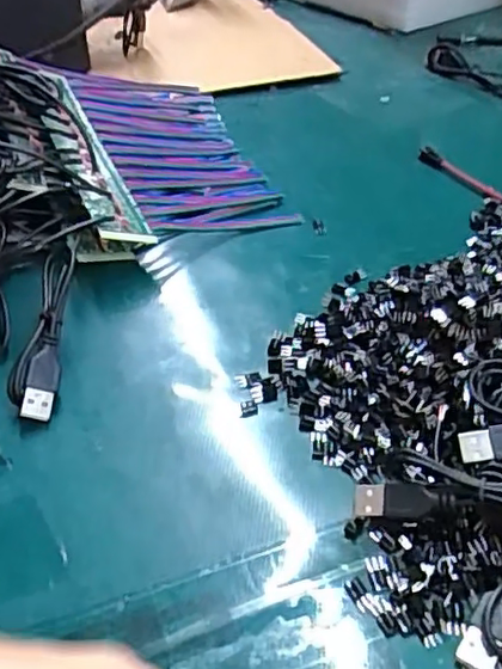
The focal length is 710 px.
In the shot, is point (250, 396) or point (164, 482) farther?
point (250, 396)

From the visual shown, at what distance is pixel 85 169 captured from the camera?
390 mm

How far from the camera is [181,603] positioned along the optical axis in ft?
0.818

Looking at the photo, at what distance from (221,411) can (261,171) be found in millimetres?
199

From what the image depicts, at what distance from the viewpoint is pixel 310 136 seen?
507mm

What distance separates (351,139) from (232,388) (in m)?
0.258

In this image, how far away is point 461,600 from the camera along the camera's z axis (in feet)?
0.807

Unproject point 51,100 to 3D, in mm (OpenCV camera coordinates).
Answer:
(-108, -127, 391)

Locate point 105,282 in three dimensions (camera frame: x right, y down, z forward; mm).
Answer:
(-78, -28, 384)

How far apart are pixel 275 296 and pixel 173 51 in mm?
343

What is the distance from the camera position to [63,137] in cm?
39.9

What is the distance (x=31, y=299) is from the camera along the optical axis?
37.4 cm

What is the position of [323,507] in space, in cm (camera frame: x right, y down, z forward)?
(2.9, 6.8, 27.8)

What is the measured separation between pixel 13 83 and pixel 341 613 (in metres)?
0.315

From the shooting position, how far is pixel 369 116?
54.6 cm

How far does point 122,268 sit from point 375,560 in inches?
8.44

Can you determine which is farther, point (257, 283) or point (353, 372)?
point (257, 283)

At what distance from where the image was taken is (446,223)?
1.366 ft

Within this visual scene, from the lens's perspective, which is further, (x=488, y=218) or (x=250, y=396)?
(x=488, y=218)

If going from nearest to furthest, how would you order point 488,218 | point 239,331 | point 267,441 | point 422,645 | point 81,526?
point 422,645, point 81,526, point 267,441, point 239,331, point 488,218

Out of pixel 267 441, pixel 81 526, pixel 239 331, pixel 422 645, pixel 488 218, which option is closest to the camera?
pixel 422 645

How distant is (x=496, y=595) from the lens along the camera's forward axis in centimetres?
24.1
